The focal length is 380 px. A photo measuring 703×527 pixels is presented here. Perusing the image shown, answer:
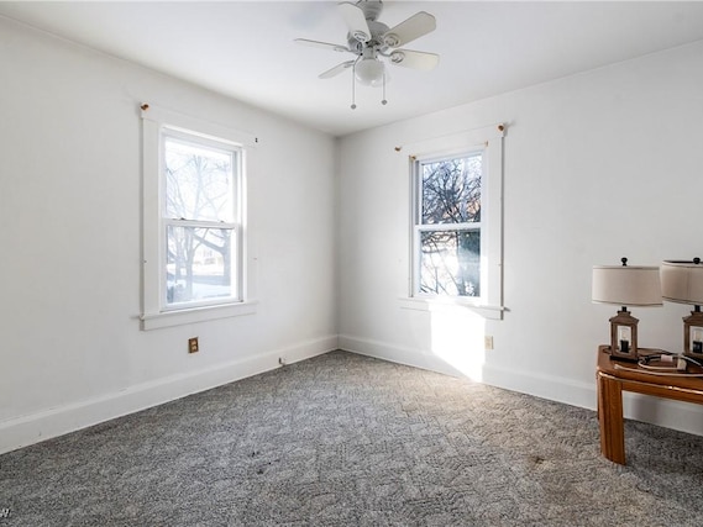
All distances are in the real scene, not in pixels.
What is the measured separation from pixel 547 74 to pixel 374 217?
1.98 meters

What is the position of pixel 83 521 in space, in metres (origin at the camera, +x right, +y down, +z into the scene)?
(-1.16, 1.12, 1.61)

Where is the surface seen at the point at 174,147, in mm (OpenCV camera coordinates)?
(-1433, -939, 3032)

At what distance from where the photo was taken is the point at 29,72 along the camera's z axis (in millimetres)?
2233

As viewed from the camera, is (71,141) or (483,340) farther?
(483,340)

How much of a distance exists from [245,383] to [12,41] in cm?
285

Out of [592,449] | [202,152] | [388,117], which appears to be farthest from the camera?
[388,117]

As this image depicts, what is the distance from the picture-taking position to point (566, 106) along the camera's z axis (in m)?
2.99

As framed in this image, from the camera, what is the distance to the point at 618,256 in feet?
9.21

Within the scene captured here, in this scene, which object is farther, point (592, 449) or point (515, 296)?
point (515, 296)

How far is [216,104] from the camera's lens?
10.6 feet

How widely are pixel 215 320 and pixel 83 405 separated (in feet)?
3.62

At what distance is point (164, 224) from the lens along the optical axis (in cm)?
293

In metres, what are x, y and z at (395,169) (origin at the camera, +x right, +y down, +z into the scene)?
(0.46, -0.98, 4.00)

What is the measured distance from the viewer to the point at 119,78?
2.63 meters

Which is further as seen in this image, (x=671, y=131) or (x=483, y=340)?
(x=483, y=340)

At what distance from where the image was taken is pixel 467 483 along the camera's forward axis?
195 cm

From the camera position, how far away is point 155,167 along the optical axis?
9.26 ft

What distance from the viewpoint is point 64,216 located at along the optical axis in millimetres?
2380

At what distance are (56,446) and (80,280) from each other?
1008 mm

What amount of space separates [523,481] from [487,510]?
330 millimetres

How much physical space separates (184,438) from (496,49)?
3.21 meters

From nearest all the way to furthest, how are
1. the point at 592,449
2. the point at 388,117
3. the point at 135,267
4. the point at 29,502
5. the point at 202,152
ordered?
the point at 29,502, the point at 592,449, the point at 135,267, the point at 202,152, the point at 388,117
